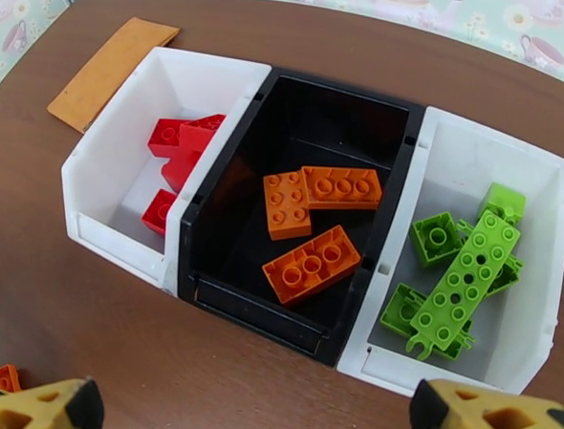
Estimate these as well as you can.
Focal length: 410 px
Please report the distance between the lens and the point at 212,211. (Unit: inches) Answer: It's about 10.3 inches away.
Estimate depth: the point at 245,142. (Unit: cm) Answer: Depth: 27.4 centimetres.
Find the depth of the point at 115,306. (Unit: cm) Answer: 30.8 centimetres.
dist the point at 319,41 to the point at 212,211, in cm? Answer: Best guess: 25.7 centimetres.
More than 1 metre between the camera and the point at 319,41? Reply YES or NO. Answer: NO.
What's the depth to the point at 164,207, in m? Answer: Around 0.315 metres.
